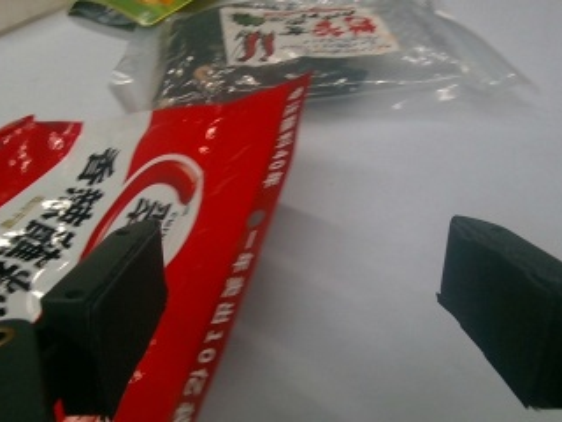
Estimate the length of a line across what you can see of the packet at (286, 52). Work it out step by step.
Physical size ≈ 30.7 cm
Opposite edges: (123, 56), (490, 48)
Apparent size = sqrt((490 - 123)^2 + (56 - 48)^2) = 367 px
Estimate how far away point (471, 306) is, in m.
0.085
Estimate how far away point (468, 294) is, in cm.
8.6
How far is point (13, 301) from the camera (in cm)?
17.6
